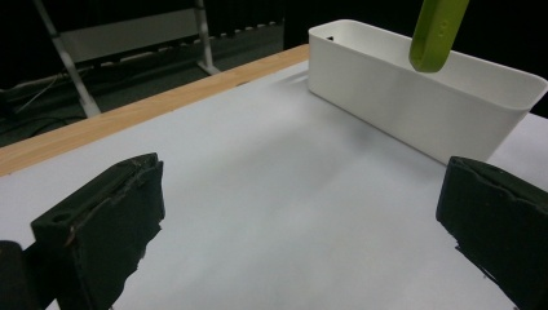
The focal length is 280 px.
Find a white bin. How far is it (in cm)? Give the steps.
Position in the image: (419, 97)
Edge pixels: (309, 65), (514, 126)
Span in the image = √((514 - 309)² + (126 - 65)²) = 214 px
Actual span ≈ 25.7 cm
Depth = focal length × actual span / span in the image = 280 × 25.7 / 214 = 33.6 cm
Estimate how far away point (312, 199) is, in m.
0.29
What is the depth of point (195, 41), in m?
2.26
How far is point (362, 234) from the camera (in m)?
0.26
